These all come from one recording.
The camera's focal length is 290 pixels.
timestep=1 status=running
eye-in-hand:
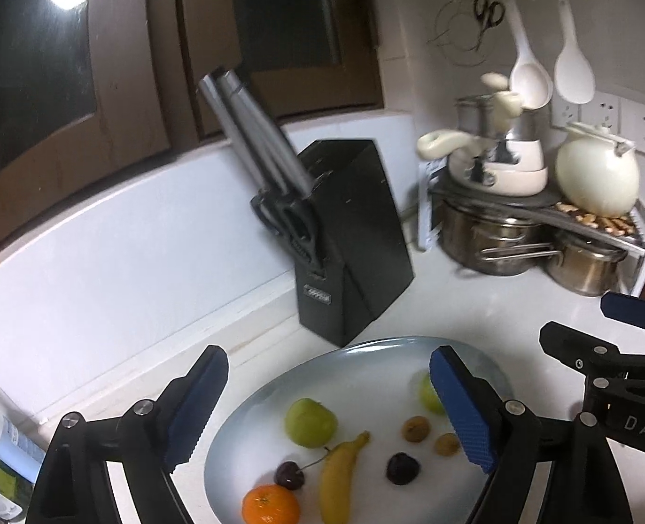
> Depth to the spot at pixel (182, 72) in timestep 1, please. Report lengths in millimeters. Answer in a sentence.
In camera coordinates, the spot at pixel (182, 72) in timestep 1 has a depth of 274mm.
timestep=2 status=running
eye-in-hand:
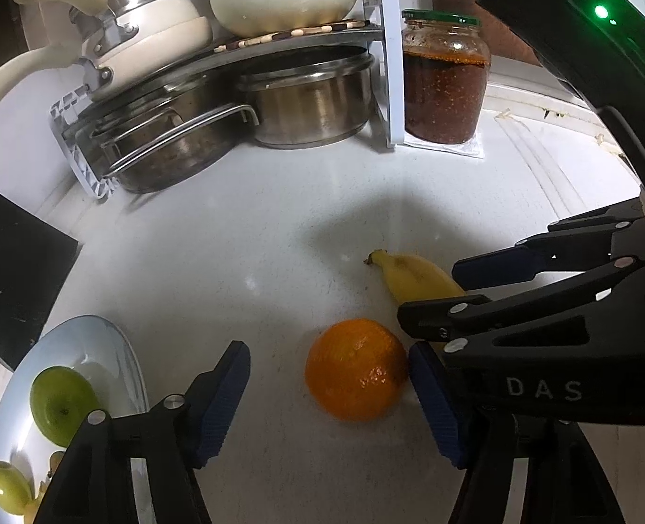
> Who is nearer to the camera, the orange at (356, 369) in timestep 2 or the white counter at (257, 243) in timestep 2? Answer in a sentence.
Between the orange at (356, 369) in timestep 2 and the white counter at (257, 243) in timestep 2, the one that comes first in depth is the orange.
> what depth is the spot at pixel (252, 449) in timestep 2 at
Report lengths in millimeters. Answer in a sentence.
Looking through the camera, the spot at pixel (252, 449) in timestep 2 is about 118mm away.
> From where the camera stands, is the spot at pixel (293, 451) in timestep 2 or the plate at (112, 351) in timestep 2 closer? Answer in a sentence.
Of the plate at (112, 351) in timestep 2 and the spot at pixel (293, 451) in timestep 2, the one nearer the lens is the spot at pixel (293, 451) in timestep 2.
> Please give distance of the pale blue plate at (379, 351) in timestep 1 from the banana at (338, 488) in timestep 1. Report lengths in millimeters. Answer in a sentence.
A string stretched from the pale blue plate at (379, 351) in timestep 1 to the banana at (338, 488) in timestep 1 would measure 161mm.
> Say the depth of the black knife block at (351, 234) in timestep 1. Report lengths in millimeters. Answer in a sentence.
Relative to the camera, the black knife block at (351, 234) in timestep 1 sits at a depth of 286mm.
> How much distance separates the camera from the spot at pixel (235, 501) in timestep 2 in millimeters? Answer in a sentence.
The estimated depth of the spot at pixel (235, 501) in timestep 2 from the camera is 99mm.
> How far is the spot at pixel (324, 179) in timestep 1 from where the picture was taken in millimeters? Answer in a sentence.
The distance from the camera to the spot at pixel (324, 179) in timestep 1 is 250mm.
